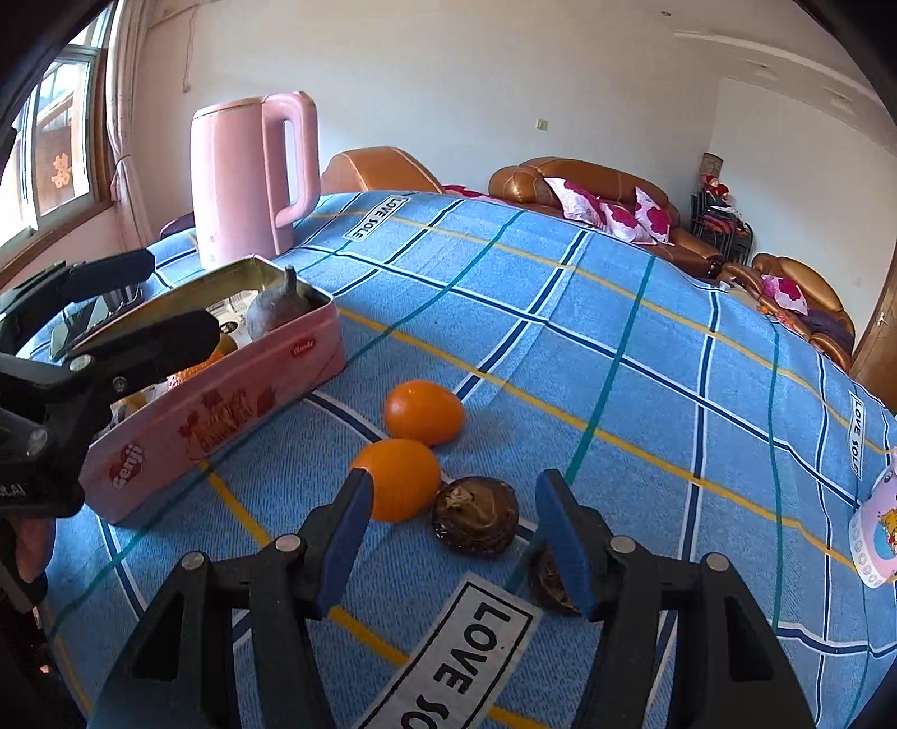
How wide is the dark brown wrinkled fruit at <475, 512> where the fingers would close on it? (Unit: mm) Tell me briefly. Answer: Somewhere near 35mm.
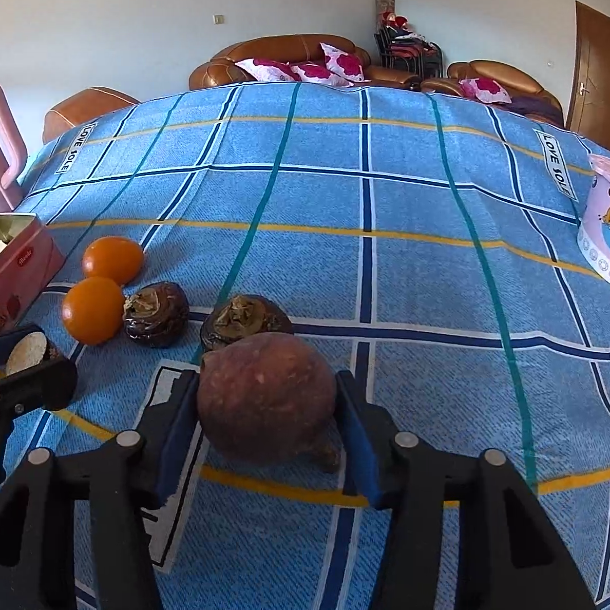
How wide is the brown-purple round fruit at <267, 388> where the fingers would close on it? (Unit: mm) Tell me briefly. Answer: Somewhere near 44mm.
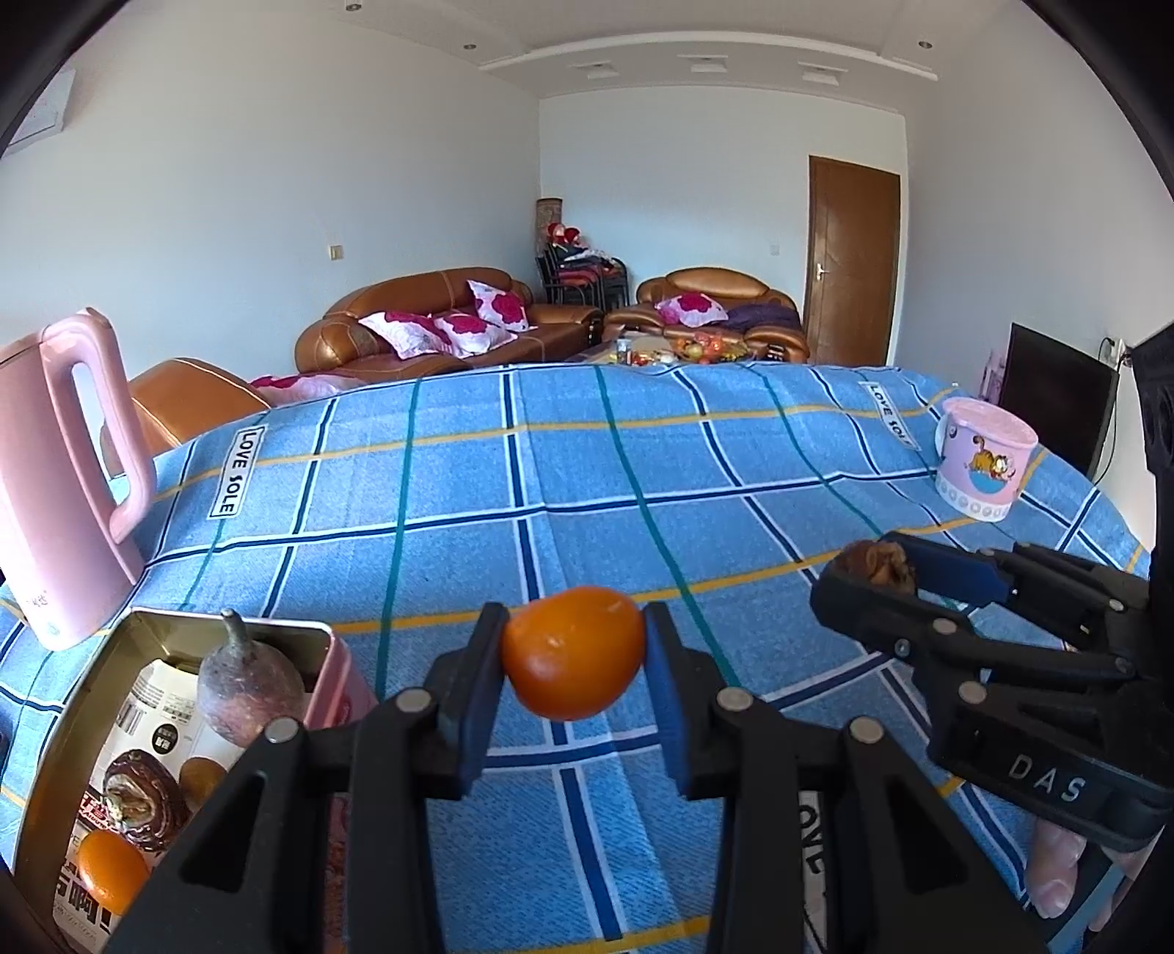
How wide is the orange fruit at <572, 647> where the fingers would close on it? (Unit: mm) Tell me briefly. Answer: Somewhere near 35mm.
